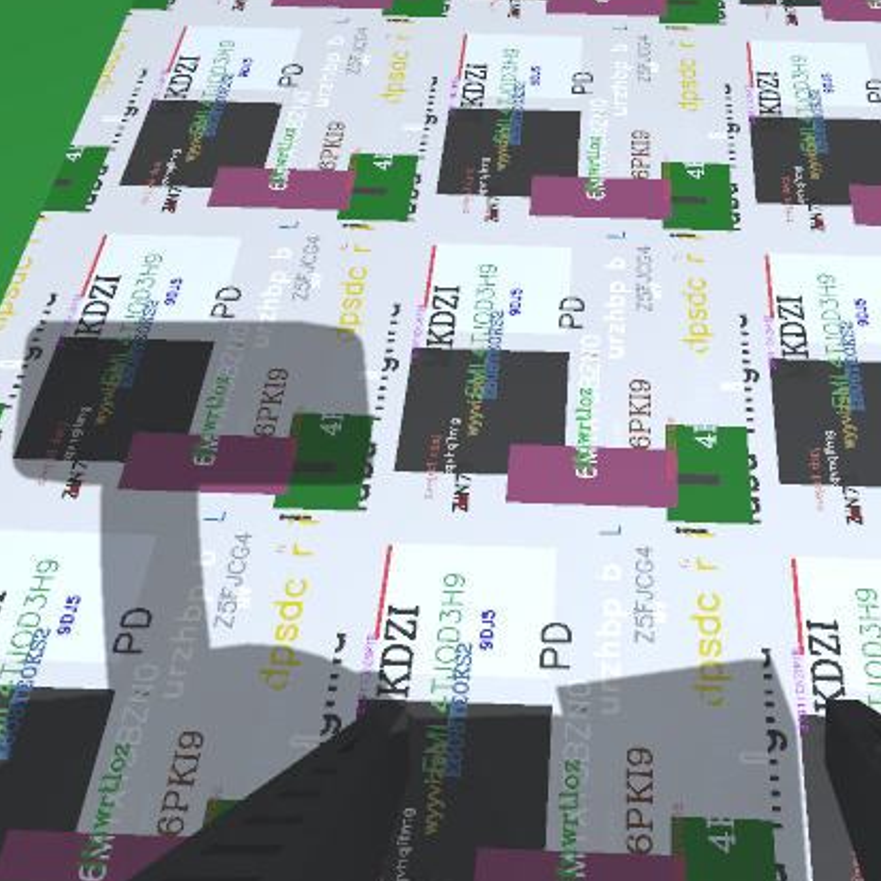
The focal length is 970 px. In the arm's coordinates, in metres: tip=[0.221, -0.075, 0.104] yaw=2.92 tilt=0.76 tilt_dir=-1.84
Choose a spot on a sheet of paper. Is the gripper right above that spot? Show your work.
Sheet of paper: at (611, 436)
Where the gripper would land if lowered straight down: (611, 759)
Offset right in the image ≈ 0.001 m
Offset up in the image ≈ 0.056 m
Image right, in the arm's axes = (cos(yaw), sin(yaw)) = (cos(2.92), sin(2.92)) = (-0.976, 0.220)
Image up, in the arm's axes = (-sin(yaw), cos(yaw)) = (-0.220, -0.976)
Move = offset right * image right + offset up * image up = 0.001 * (-0.976, 0.220) + 0.056 * (-0.220, -0.976) = (-0.013, -0.054) m
Goal = tip + move = (0.221, -0.075) + (-0.013, -0.054) = (0.208, -0.129) m
Length of the move = sqrt((-0.013)^2 + (-0.054)^2) = 0.056 m
Lined up (within 0.02 m)? 0.056 >= 0.02, so no
